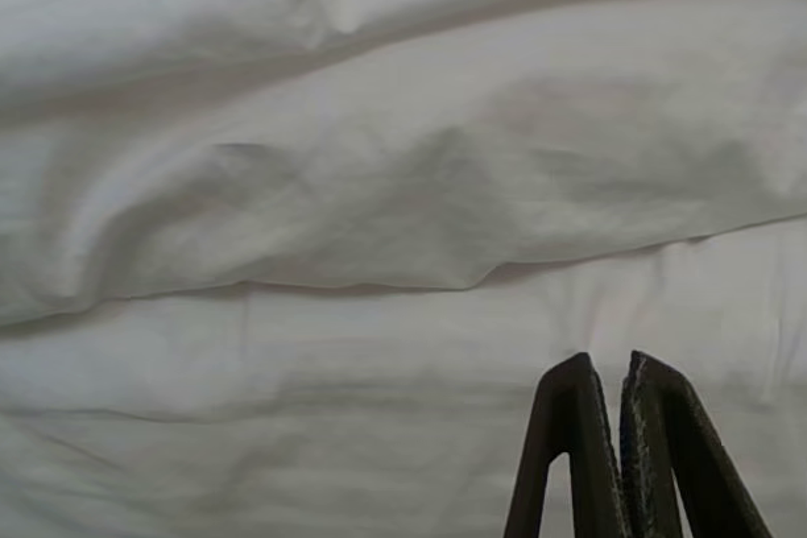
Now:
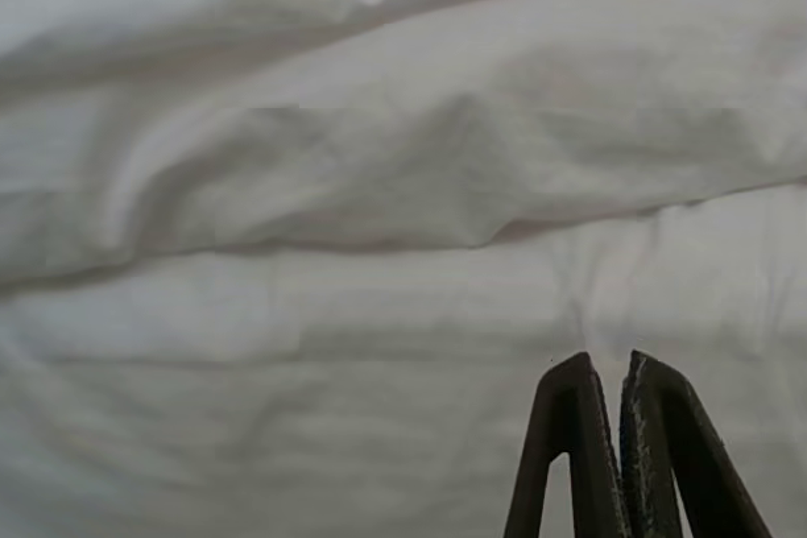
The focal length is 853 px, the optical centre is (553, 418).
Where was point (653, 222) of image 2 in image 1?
[655, 260]
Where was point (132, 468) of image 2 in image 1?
[99, 523]
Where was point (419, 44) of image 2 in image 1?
[401, 74]
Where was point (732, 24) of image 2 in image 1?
[740, 50]
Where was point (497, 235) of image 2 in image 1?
[488, 276]
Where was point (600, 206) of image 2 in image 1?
[598, 245]
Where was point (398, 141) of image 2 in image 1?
[379, 180]
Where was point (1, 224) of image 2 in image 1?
out of view
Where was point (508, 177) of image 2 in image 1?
[499, 216]
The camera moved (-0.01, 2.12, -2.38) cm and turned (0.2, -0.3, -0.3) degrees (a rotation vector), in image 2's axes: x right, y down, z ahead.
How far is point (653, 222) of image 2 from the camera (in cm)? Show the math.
Same point in image 1: (655, 260)
Lens distortion: small
With the camera's turn undone = (655, 260) rotated by (-0.2, 0.3, 0.3) degrees = (660, 264)
Disparity in y = 264 - 222 = 42 px
Pixels from centre = 264 - 418 = -154 px
Depth = (focal length * move down - pixels from centre * move ahead) / disparity = (853 * 2.12 - (-154) * (-2.38)) / 42 = (1808.36 - 366.52) / 42 = 1441.84 / 42 = 34.3 cm
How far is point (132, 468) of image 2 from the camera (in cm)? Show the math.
Same point in image 1: (99, 523)
Lens distortion: small
With the camera's turn undone = (99, 523) rotated by (-0.2, 0.3, 0.3) degrees = (104, 523)
Disparity in y = 523 - 468 = 55 px
Pixels from centre = 523 - 418 = 105 px
Depth = (focal length * move down - pixels from centre * move ahead) / disparity = (853 * 2.12 - 105 * (-2.38)) / 55 = (1808.36 - (-249.9)) / 55 = 2058.26 / 55 = 37.4 cm
